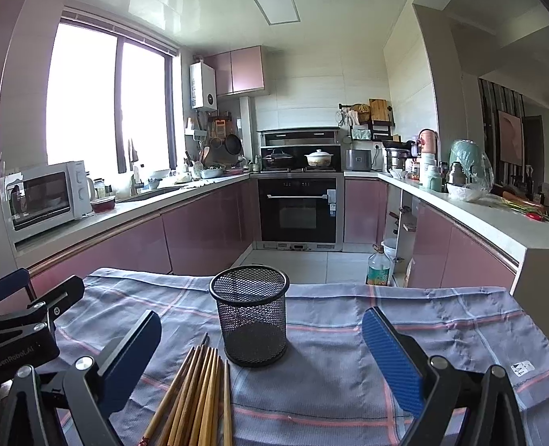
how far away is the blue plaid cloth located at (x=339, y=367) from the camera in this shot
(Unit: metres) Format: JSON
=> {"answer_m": 0.25}
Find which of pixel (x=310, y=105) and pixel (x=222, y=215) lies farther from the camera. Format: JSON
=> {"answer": "pixel (x=310, y=105)"}
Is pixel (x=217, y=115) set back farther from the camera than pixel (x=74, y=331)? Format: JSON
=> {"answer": true}
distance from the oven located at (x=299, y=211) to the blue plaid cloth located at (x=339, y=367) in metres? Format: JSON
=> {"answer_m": 2.19}
